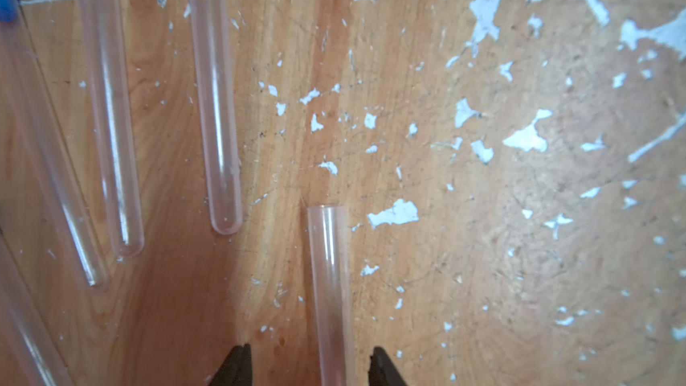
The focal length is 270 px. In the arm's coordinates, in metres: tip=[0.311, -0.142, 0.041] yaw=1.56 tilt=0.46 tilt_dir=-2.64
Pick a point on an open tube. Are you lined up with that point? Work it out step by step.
Open tube: pixel (329, 287)
Where the gripper would land: (328, 323)
Offset right in the image: about 0.001 m
Offset up in the image: about 0.016 m
Image right, in the arm's axes = (cos(yaw), sin(yaw)) = (cos(1.56), sin(1.56)) = (0.011, 1.000)
Image up, in the arm's axes = (-sin(yaw), cos(yaw)) = (-1.000, 0.011)
Move = offset right * image right + offset up * image up = 0.001 * (0.011, 1.000) + 0.016 * (-1.000, 0.011) = (-0.016, 0.001) m
Target = tip + move = (0.311, -0.142) + (-0.016, 0.001) = (0.295, -0.141) m
Distance to move = sqrt((-0.016)^2 + 0.001^2) = 0.016 m
Lined up (within 0.02 m)? 0.016 < 0.02, so yes
